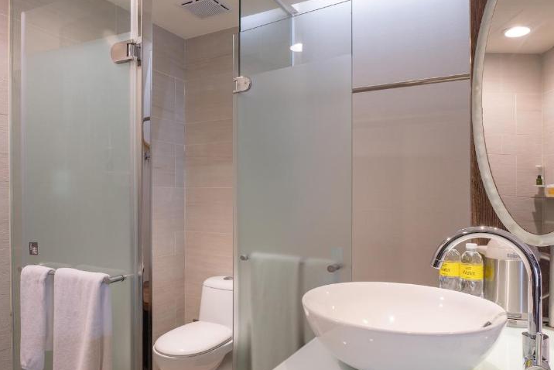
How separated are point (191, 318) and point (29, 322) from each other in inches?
56.3

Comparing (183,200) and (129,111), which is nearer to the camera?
(129,111)

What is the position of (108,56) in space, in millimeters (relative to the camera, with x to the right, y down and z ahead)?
(-620, -469, 1360)

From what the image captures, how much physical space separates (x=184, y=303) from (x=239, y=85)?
5.65 feet

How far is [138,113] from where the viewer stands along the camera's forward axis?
1.30 m

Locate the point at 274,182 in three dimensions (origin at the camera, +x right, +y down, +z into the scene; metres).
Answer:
(-0.02, -0.01, 1.73)

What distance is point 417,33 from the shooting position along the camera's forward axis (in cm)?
211

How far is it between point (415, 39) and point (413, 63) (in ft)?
0.40

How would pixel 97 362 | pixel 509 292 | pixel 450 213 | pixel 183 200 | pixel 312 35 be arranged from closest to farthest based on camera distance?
pixel 509 292 → pixel 97 362 → pixel 312 35 → pixel 450 213 → pixel 183 200

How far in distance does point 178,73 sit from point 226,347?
6.24 feet

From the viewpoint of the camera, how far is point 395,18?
2158 mm

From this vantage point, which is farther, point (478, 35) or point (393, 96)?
point (393, 96)

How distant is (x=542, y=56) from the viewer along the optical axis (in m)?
1.23

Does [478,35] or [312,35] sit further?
[312,35]

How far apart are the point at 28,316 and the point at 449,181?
6.58ft

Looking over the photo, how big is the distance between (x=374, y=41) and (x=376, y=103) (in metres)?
0.36

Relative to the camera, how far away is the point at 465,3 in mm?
2008

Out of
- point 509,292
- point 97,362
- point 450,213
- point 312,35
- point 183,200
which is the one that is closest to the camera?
point 509,292

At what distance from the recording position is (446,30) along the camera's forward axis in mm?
2050

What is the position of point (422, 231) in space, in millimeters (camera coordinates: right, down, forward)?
(738, 240, 2019)

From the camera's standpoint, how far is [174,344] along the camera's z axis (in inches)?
77.1

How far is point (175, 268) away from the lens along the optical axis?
264cm

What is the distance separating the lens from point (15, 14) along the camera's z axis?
149 centimetres
